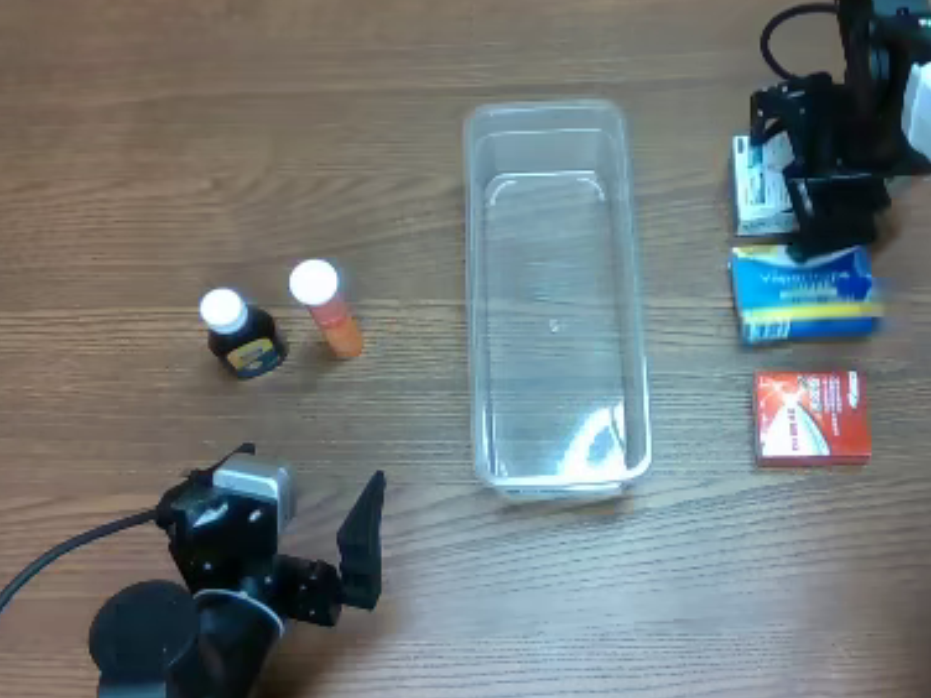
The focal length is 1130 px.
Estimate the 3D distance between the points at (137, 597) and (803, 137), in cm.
56.4
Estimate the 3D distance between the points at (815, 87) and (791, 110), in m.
0.051
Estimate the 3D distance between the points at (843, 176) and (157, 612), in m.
0.553
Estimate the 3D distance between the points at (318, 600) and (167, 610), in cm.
12.5
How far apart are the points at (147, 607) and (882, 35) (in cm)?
54.8
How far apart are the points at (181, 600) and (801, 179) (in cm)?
52.8
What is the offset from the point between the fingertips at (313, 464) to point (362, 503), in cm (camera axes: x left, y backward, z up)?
-4.2, 4.8, -2.0
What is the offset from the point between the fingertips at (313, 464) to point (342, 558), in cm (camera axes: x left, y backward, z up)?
-3.3, 6.6, -5.1
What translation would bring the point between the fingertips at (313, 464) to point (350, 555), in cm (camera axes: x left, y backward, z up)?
-3.8, 7.1, -4.9
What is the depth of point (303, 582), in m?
0.693
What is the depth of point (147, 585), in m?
0.606
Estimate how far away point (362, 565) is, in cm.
71.0
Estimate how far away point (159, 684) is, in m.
0.567
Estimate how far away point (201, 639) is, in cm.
59.6
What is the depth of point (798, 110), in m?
0.862
